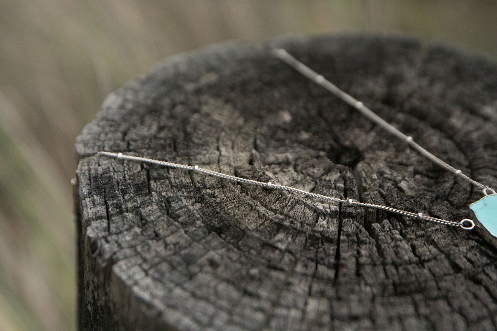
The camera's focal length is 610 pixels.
Operator: Give me the depth of the delicate chain link seen at <295, 190>. (in centimeters) Number only.
Robot: 16.7
